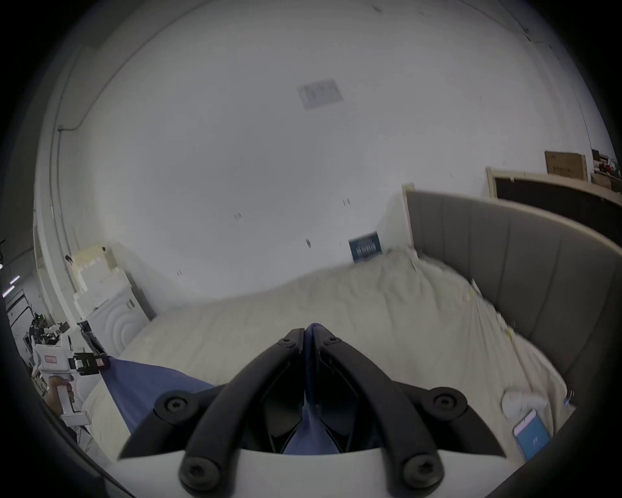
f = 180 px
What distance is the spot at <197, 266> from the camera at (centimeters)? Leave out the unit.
111.0
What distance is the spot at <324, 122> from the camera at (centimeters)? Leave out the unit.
84.6
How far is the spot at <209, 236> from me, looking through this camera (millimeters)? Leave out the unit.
1045
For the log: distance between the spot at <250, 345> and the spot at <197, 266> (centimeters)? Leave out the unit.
77.6
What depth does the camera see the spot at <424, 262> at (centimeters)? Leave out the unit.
70.0
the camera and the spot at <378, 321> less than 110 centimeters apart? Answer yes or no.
Yes
